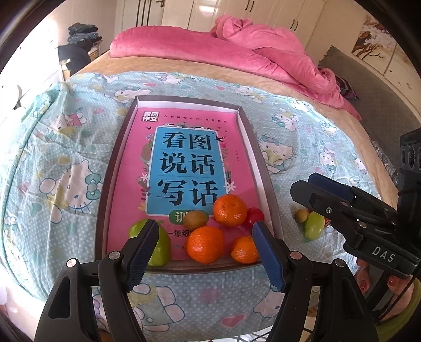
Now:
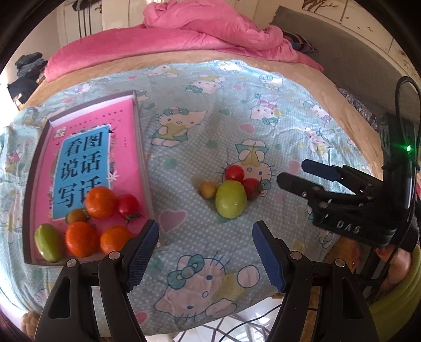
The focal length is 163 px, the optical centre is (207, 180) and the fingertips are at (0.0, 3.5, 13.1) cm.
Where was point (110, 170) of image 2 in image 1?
[227, 179]
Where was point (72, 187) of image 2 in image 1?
[180, 184]
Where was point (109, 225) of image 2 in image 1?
[236, 234]
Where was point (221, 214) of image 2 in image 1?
[306, 236]
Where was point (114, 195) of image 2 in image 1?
[245, 206]
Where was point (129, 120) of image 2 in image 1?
[236, 135]
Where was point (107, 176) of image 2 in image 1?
[224, 184]
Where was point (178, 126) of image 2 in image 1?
[275, 155]
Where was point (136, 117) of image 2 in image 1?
[249, 136]
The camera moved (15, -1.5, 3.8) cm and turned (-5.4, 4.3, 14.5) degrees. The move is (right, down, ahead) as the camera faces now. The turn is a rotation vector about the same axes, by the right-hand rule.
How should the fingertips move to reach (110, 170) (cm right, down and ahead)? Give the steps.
Same point in image 1: (227, 179)
Lens distortion: too large to triangulate
Depth by eye ≈ 20.8 cm
Right of the camera ≈ -14.3 cm
Down from the camera ≈ -1.5 cm
From the fingertips = (right, down, depth) − fingertips = (-14.3, -1.5, 20.8) − (0.0, 3.5, 13.1) = (-14.3, -5.0, 7.7) cm
Would closing now pinch that exact spot? no
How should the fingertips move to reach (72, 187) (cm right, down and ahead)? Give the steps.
Same point in image 1: (180, 184)
Lens distortion: too large to triangulate
Depth by eye ≈ 18.3 cm
Right of the camera ≈ -20.4 cm
Down from the camera ≈ 1.1 cm
From the fingertips = (right, down, depth) − fingertips = (-20.4, 1.1, 18.3) − (0.0, 3.5, 13.1) = (-20.4, -2.4, 5.2) cm
Would closing now pinch that exact spot? no
